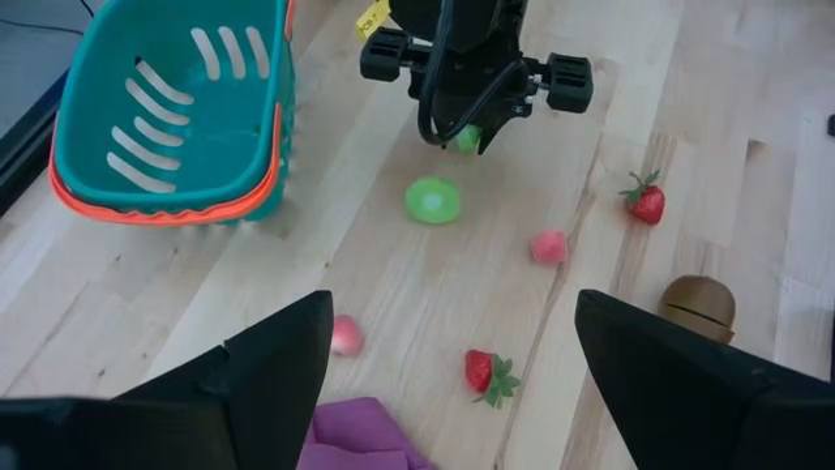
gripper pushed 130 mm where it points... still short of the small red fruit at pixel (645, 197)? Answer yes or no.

Yes

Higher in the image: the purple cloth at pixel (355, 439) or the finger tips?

In the image, the finger tips appear higher than the purple cloth at pixel (355, 439).

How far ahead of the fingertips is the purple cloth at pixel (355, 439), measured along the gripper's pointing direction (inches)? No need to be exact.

6 in.

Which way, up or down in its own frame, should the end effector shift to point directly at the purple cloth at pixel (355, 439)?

You'd move down.

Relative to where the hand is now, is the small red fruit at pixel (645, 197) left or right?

Pretty sure it's right.

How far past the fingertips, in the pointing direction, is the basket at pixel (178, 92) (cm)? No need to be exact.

Estimated 36 cm.

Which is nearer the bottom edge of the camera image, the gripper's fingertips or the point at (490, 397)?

The point at (490, 397) is nearer the bottom of the camera image than the gripper's fingertips.

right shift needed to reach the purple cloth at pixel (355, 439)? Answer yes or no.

No

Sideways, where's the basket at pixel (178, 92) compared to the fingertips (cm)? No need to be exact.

From here, 26 cm to the left.

